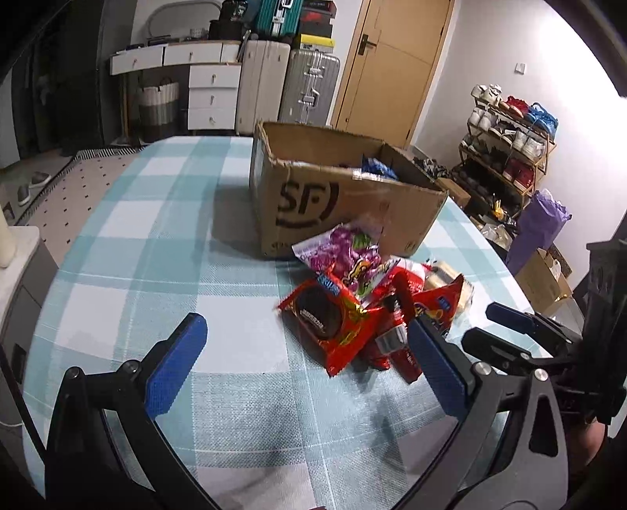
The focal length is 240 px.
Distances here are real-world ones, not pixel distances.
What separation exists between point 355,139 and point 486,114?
5.260 ft

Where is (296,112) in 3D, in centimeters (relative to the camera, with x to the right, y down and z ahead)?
(-7.6, -92.1, 148.3)

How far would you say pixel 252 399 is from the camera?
14.5cm

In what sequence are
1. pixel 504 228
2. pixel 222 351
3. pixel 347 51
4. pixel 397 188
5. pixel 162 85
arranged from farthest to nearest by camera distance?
pixel 347 51
pixel 162 85
pixel 504 228
pixel 397 188
pixel 222 351

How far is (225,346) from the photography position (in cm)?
17.1

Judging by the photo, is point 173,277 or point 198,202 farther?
point 198,202

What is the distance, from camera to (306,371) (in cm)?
17.1

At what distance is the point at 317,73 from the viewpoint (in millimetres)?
1296

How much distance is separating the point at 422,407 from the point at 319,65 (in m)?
1.719

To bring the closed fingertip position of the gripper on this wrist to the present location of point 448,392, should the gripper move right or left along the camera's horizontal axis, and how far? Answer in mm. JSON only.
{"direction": "right", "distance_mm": 50}

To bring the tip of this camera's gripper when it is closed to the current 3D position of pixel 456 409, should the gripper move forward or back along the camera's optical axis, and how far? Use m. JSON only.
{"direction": "back", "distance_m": 0.077}

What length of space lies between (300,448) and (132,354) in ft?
0.481

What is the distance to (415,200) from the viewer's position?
0.228 meters

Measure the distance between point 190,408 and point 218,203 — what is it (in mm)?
248

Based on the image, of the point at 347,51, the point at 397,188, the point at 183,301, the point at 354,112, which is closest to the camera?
the point at 183,301

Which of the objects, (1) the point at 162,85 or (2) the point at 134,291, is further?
(1) the point at 162,85

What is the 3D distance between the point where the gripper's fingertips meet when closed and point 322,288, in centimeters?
5.5

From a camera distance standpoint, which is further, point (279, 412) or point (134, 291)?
point (134, 291)

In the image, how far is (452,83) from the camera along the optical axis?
1.619 m

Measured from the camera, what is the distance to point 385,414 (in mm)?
151

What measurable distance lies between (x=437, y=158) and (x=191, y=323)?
2.522 metres

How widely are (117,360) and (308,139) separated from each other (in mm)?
336

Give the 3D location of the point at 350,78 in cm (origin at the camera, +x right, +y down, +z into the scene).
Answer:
(38.5, -150.2, 175.2)

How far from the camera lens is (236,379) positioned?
0.154m

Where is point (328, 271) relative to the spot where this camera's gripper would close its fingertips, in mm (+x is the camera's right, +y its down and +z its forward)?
(17, -15, 58)

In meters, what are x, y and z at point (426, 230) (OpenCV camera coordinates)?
(0.144, -0.019, 0.265)

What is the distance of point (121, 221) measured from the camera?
0.237 meters
